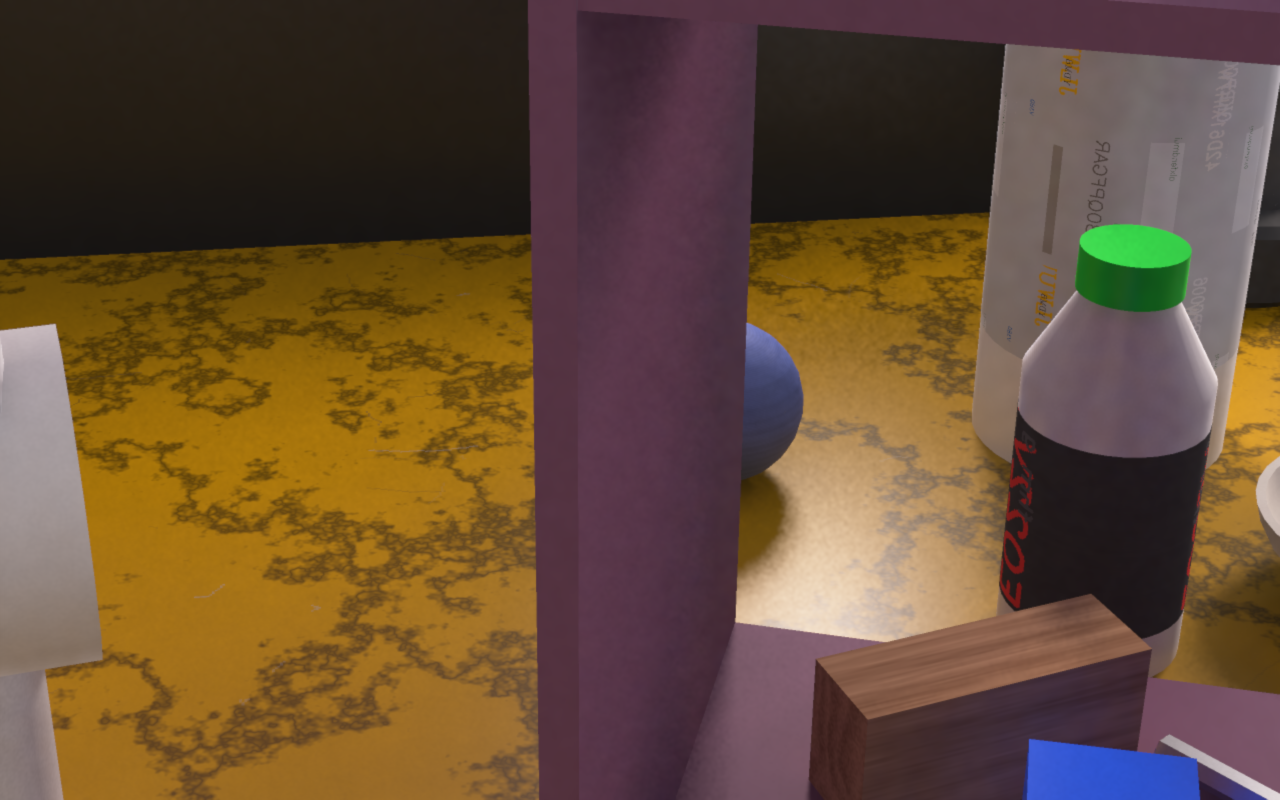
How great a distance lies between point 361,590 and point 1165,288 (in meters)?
0.258

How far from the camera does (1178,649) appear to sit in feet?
2.079

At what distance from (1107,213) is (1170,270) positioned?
0.352 ft

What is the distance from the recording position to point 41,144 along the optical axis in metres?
0.905

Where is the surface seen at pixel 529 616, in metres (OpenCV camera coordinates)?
(-0.033, 0.066, 0.646)

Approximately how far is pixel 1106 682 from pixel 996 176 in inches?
8.68

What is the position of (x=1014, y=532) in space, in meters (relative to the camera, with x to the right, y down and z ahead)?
(0.108, 0.038, 0.616)

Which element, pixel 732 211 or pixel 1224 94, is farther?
pixel 1224 94

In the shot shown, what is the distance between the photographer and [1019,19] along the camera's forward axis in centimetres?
34.1

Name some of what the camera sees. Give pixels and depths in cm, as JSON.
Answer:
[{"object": "bottle", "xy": [1112, 442], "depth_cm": 58.1}]

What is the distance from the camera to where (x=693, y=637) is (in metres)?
0.554

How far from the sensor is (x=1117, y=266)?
57.1cm

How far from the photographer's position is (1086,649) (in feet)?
1.804

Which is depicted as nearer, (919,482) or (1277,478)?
(1277,478)

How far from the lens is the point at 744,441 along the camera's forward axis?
691mm

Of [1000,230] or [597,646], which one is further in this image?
[1000,230]

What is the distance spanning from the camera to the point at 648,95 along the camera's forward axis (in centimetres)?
42.1

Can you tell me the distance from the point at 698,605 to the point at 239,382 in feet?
0.931
